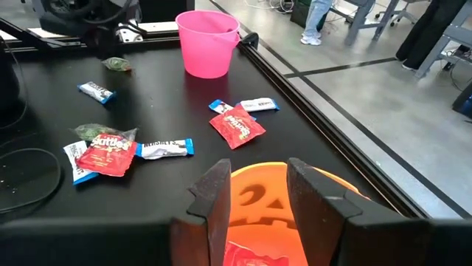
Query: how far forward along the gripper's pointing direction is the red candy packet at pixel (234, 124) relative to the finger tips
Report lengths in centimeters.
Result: Approximately 33.4 cm.
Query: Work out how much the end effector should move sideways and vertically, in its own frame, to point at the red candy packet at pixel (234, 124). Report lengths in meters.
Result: It's 0.012 m left and 0.093 m down in the gripper's frame.
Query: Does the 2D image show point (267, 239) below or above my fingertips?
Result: Point (267, 239) appears below the fingertips in the 2D image.
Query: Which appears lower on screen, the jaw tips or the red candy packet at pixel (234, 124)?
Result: The jaw tips are lower in the photo.
